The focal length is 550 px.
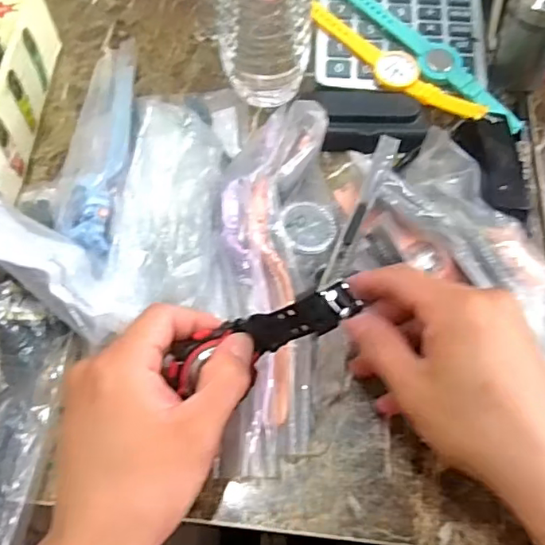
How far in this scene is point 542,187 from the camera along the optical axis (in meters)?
0.411

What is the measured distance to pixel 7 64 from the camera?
39.2 centimetres

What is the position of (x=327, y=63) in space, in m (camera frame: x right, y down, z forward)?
(0.046, -0.174, 0.449)

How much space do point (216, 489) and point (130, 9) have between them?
0.426 meters

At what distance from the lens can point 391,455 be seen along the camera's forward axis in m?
0.327

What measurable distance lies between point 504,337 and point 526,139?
0.229 m

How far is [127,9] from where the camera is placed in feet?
1.667

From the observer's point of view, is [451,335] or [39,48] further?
[39,48]

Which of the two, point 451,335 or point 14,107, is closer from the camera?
point 451,335

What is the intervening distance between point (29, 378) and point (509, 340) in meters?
0.277

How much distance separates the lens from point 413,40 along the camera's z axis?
442 millimetres

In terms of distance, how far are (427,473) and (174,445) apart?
0.153 metres

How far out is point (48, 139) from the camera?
0.440 m

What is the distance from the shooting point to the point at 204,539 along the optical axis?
99.0 cm

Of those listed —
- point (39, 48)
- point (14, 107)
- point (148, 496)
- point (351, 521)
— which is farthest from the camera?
point (39, 48)

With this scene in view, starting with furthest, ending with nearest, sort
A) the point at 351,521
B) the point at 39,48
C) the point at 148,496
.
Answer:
the point at 39,48 → the point at 351,521 → the point at 148,496

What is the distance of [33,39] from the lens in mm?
428

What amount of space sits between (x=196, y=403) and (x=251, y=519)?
0.091 metres

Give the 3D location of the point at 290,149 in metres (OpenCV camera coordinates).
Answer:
(0.013, -0.085, 0.377)

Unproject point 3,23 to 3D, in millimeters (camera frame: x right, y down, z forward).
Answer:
(-205, -190, 421)

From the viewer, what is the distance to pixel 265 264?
1.151 ft

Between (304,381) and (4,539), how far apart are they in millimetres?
180

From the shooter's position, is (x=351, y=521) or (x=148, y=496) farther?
(x=351, y=521)
